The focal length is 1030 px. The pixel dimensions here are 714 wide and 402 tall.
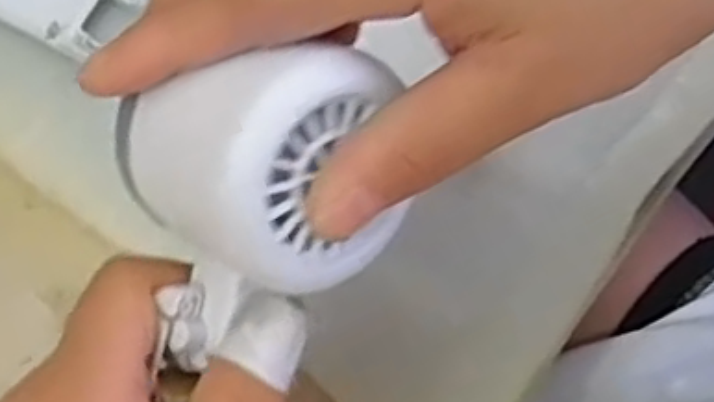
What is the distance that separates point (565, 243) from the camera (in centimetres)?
38.5

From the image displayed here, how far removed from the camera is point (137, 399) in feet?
0.774

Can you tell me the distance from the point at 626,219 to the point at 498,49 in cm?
18.8

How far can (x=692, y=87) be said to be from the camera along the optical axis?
40.0cm

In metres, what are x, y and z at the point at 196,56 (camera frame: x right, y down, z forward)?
(-0.035, -0.032, 0.225)

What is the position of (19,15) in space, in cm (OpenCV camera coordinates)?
(-13.7, -7.5, 40.9)

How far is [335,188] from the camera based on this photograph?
0.222 m

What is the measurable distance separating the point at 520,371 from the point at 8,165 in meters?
0.208

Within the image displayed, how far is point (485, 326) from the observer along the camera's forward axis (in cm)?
37.7

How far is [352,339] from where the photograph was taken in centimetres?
37.5

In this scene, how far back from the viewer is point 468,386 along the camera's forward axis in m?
0.372

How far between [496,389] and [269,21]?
0.648 ft

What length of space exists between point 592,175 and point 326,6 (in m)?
0.203

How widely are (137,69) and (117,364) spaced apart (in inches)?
2.64

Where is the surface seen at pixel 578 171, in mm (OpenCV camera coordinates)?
(83, -12, 395)

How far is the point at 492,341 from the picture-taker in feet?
1.234

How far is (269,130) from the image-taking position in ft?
0.718
